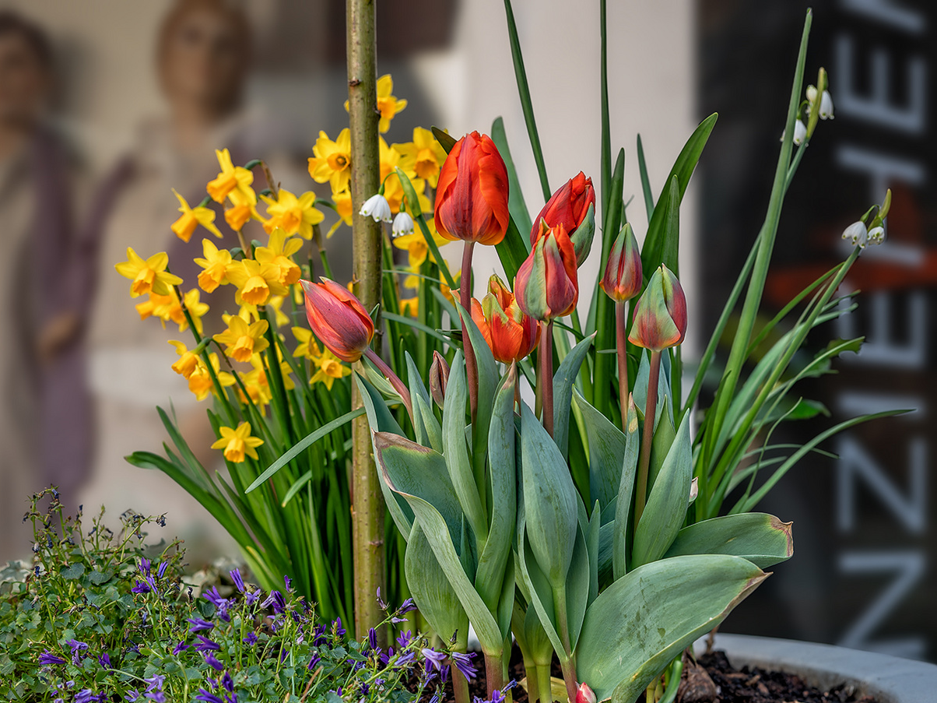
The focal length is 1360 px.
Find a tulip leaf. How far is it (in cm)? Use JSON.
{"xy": [500, 495], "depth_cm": 79.1}
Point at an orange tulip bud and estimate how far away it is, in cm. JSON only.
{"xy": [472, 192], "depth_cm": 76.5}
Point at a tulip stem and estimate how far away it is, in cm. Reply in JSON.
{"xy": [647, 434], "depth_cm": 80.1}
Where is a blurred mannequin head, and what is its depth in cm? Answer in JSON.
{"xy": [9, 69], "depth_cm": 246.5}
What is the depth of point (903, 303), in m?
2.103
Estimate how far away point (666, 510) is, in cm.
79.2
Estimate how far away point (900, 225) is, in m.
2.122
